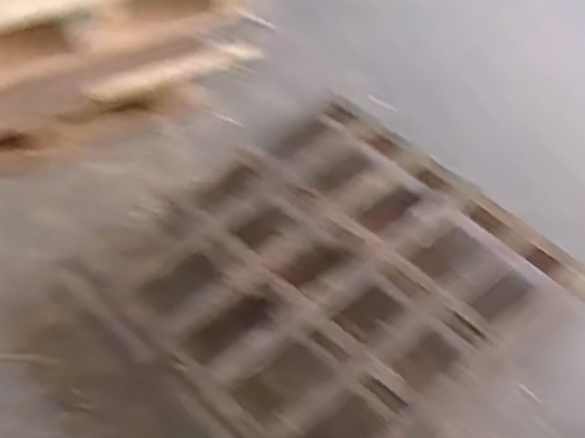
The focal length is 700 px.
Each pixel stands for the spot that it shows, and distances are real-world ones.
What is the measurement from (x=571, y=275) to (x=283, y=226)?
741 millimetres

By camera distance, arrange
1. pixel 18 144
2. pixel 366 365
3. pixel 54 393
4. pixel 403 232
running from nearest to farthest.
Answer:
pixel 366 365, pixel 54 393, pixel 403 232, pixel 18 144

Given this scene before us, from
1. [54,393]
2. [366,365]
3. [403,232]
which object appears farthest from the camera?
[403,232]

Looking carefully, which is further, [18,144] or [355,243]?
[18,144]

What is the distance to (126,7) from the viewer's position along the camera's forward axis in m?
2.194

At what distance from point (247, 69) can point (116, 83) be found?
0.380 meters

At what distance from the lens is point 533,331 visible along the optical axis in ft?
5.268

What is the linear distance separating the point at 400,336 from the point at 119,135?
978 millimetres

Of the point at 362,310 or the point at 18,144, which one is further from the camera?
the point at 18,144

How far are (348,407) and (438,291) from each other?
14.87 inches

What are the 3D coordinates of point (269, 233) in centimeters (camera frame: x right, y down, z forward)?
(-5.9, 4.3, 185.2)

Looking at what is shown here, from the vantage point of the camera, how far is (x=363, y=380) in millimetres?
1448

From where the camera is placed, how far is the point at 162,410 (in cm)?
155.3

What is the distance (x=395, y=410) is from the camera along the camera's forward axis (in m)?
1.419

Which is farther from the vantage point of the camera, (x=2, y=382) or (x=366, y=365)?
(x=2, y=382)

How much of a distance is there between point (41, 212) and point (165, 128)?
428mm

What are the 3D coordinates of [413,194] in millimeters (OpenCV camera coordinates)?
(334, -62, 1927)

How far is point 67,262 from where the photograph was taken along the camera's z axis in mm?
1783

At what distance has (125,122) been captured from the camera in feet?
6.702

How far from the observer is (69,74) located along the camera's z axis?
206.0 centimetres

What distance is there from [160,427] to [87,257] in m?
0.480

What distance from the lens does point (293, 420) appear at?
140.6 centimetres

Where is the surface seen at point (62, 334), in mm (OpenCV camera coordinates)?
(-530, 272, 1633)
